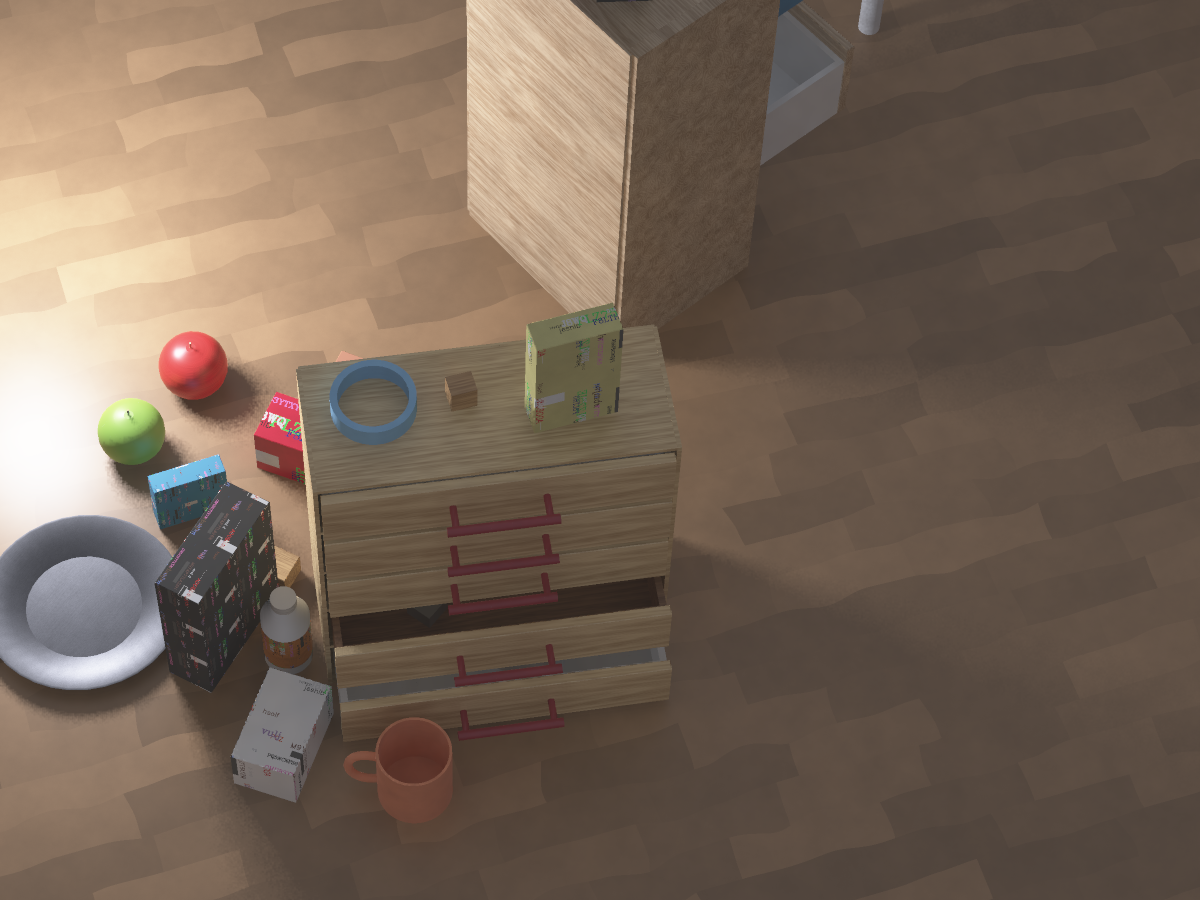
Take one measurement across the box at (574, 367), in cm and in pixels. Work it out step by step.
True size ≈ 10.2 cm
Opposite edges: (525, 380), (621, 356)
Size in the image = sqrt((621 - 525)^2 + (380 - 356)^2) = 99 px
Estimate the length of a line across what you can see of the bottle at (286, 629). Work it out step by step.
True size ≈ 5.4 cm
Opposite edges: (262, 633), (310, 627)
Size in the image = sqrt((310 - 262)^2 + (633 - 627)^2) = 48 px
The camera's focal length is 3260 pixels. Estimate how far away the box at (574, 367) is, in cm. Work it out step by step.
Depth = focal length * true size / size in the image = 3260 * 10.2 / 99 = 335.9 cm
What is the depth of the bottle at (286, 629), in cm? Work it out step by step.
Depth = focal length * true size / size in the image = 3260 * 5.4 / 48 = 366.8 cm
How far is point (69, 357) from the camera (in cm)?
396.9
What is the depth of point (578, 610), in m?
3.70
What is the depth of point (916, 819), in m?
3.67
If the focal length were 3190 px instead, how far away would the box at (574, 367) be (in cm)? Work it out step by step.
Depth = focal length * true size / size in the image = 3190 * 10.2 / 99 = 328.7 cm
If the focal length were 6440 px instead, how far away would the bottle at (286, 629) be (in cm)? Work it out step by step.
Depth = focal length * true size / size in the image = 6440 * 5.4 / 48 = 724.5 cm
